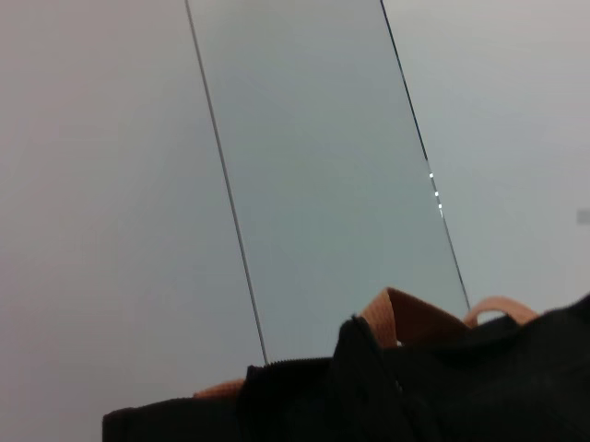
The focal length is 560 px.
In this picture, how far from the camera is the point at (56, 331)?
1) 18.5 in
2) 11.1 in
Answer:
1)
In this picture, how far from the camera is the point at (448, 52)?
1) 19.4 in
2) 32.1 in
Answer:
2)
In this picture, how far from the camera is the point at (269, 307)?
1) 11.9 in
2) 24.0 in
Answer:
2)
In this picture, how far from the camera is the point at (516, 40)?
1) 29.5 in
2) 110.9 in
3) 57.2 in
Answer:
1)
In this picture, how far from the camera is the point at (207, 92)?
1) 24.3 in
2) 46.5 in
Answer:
1)
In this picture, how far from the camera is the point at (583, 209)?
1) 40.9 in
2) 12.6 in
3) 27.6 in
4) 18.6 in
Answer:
3)
